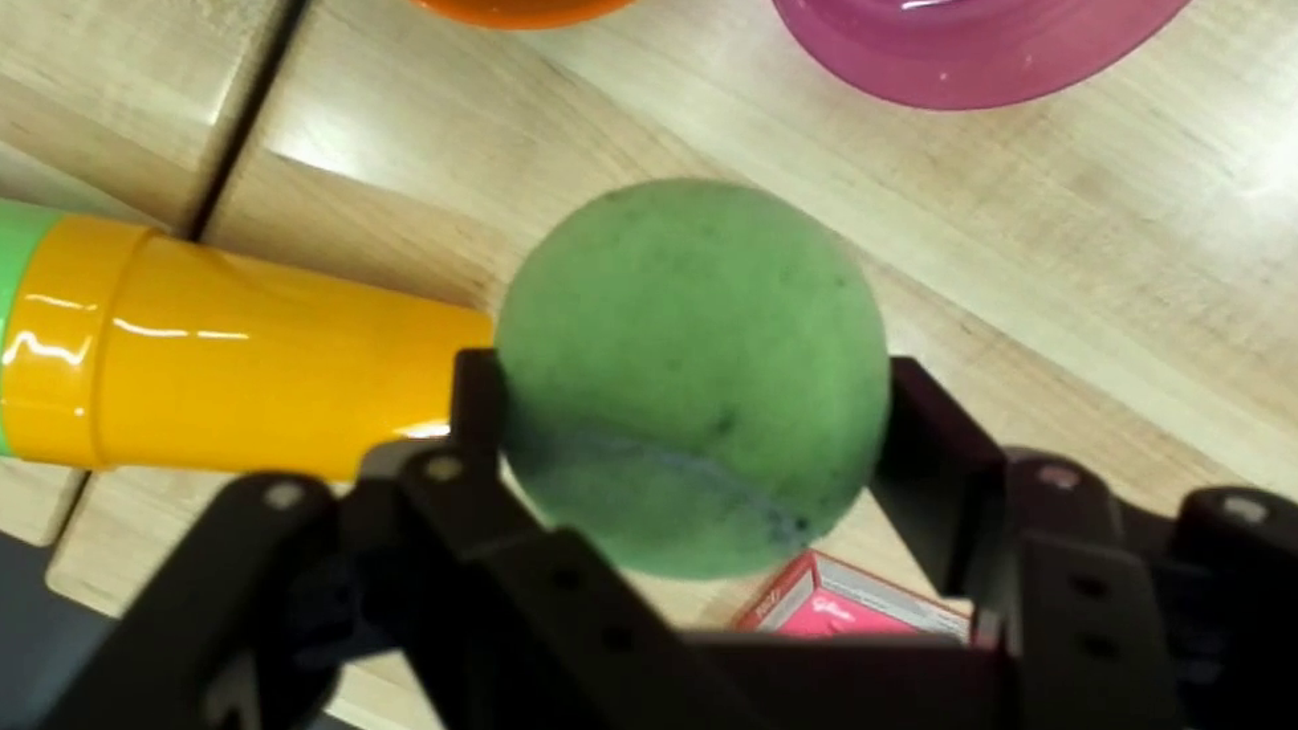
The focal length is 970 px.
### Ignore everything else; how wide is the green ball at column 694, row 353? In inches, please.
2.2 inches

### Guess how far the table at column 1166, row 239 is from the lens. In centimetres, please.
32.7 centimetres

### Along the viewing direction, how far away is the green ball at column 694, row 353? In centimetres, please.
12.6 centimetres

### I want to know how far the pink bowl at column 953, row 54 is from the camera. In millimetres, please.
276 millimetres

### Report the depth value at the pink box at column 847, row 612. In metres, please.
0.394 metres

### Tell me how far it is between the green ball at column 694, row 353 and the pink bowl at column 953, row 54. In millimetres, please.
197 millimetres

